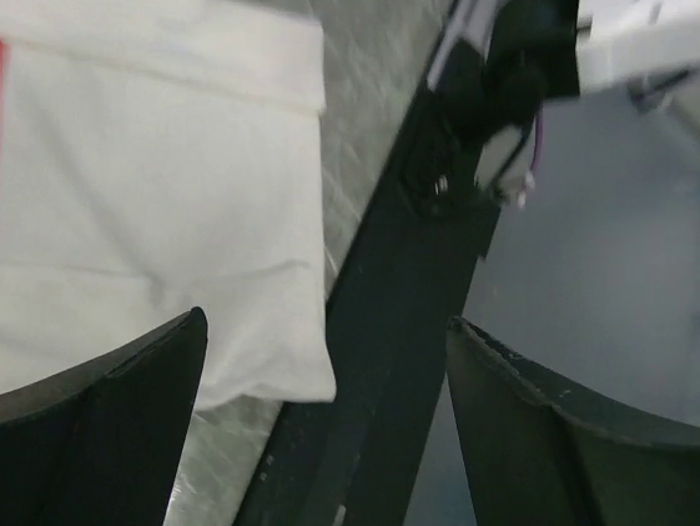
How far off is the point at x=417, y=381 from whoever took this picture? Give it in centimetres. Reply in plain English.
The point at x=417, y=381 lies at roughly 39.6 centimetres from the camera.
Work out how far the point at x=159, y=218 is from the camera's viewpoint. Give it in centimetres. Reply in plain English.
Measured from the camera, the point at x=159, y=218 is 32.8 centimetres away.
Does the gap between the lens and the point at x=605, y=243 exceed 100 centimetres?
No.
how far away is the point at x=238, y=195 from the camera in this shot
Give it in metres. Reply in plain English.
The depth of the point at x=238, y=195 is 0.360 metres.
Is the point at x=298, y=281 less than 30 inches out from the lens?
Yes.
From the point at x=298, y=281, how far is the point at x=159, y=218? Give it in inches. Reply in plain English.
The distance from the point at x=298, y=281 to the point at x=159, y=218 is 4.3 inches.
